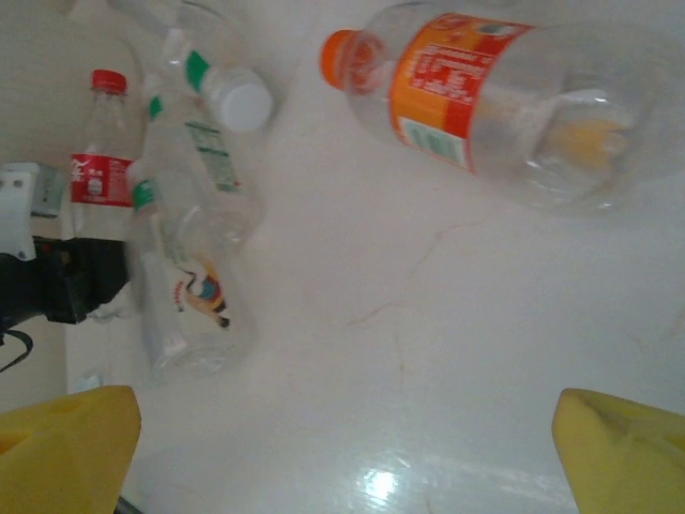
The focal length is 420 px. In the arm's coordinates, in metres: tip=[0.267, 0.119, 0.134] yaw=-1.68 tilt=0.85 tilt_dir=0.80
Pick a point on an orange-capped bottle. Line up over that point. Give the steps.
Orange-capped bottle: at (503, 102)
Where the gripper would land: (533, 337)
Gap right in the image ≈ 0.010 m (measured parallel to the ground, though from here the point appears left of the landing spot)
Gap up in the image ≈ 0.085 m
Image right, in the arm's axes = (cos(yaw), sin(yaw)) = (cos(-1.68), sin(-1.68)) = (-0.109, -0.994)
Image up, in the arm's axes = (-sin(yaw), cos(yaw)) = (0.994, -0.109)
Move = gap right × image right + gap up × image up = 0.010 × (-0.109, -0.994) + 0.085 × (0.994, -0.109) = (0.083, -0.019) m
New position = tip + move = (0.267, 0.119) + (0.083, -0.019) = (0.350, 0.100) m
Distance to move = √(0.083² + (-0.019)²) = 0.085 m
Lined up to begin with (within 0.02 m)? 0.085 ≥ 0.02, so no
